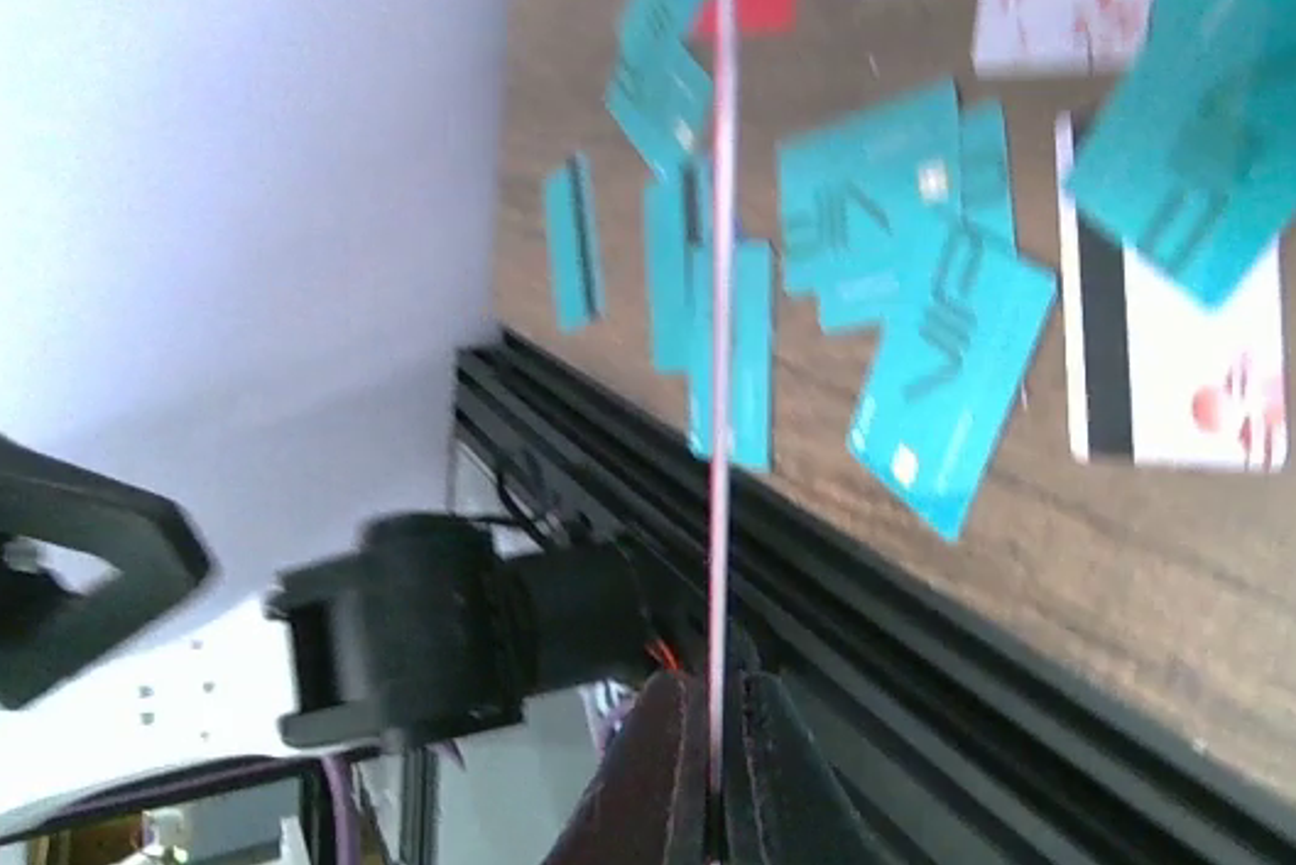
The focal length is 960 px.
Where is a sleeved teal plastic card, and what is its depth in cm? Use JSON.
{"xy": [961, 334], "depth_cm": 27.6}
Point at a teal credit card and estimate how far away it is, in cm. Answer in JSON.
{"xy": [1228, 121], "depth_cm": 20.6}
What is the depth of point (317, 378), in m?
0.637
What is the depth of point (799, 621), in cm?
34.8
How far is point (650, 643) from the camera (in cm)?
41.4
